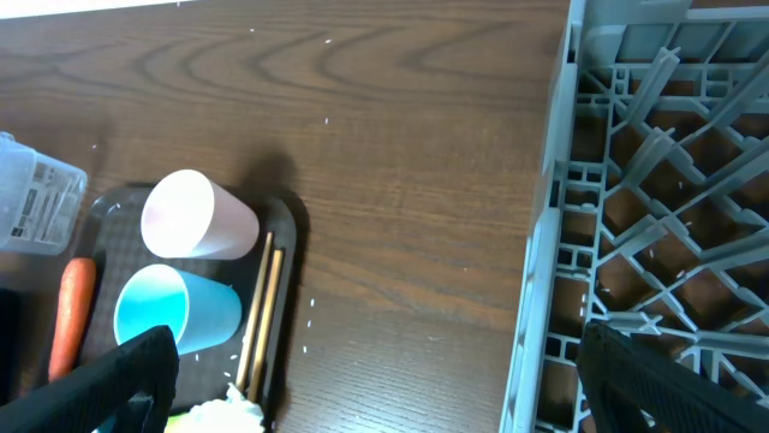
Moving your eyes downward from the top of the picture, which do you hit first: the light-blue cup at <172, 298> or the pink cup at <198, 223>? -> the pink cup
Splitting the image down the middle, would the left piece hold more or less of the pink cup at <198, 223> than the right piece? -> more
